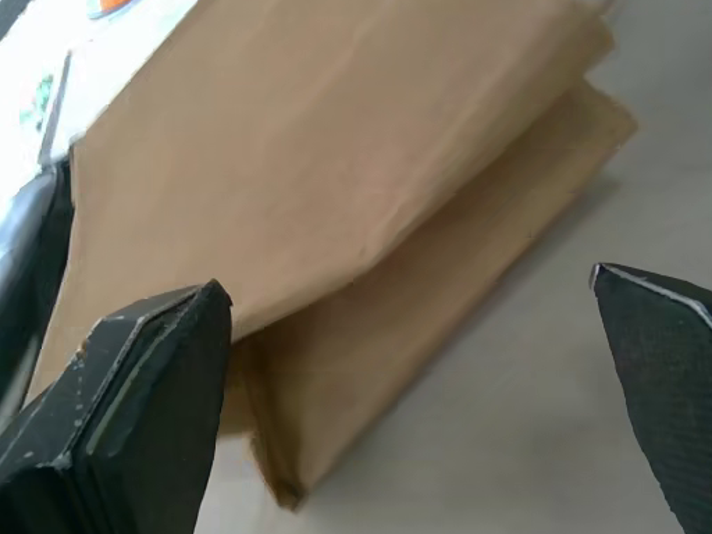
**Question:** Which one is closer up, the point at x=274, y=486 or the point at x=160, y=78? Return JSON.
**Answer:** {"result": "point at x=274, y=486"}

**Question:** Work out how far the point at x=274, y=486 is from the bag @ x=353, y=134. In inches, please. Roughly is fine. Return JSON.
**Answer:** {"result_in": 4}

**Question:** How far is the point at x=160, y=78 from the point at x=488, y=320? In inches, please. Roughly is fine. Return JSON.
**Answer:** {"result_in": 8}

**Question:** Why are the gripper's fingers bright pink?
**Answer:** The gripper's fingers are not bright pink; they are black or very dark.

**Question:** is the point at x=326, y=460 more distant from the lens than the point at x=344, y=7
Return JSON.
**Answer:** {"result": false}

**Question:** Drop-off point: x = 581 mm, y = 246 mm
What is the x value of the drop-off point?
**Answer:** The x value of the drop-off point is 581 mm.

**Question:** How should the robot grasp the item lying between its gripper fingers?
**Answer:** It should pinch a folded edge gently, as the thin material could crumple or tear.

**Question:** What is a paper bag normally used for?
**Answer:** It is normally used for carrying or holding items such as groceries or food.

